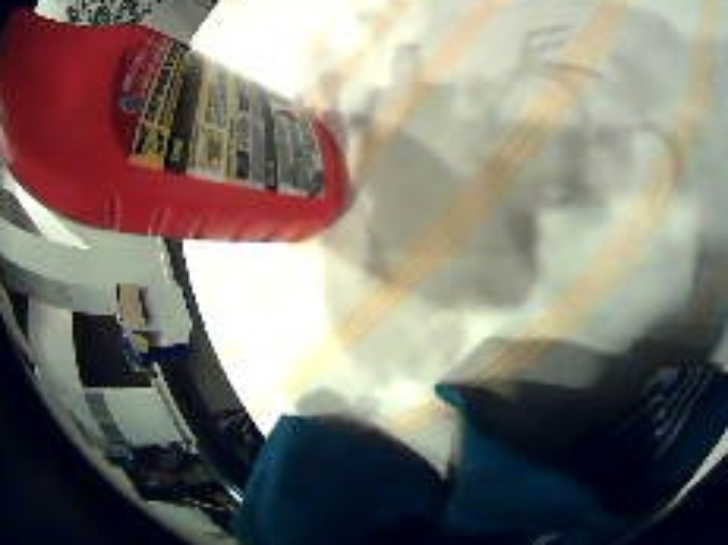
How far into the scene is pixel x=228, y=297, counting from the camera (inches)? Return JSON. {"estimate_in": 9.1}
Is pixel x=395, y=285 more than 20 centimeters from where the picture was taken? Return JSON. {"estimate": false}
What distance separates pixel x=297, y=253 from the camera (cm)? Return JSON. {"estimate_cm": 16.2}
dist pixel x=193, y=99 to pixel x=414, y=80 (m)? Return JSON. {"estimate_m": 0.111}
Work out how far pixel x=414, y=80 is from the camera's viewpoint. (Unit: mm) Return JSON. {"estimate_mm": 98}
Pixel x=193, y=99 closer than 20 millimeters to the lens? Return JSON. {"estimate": false}
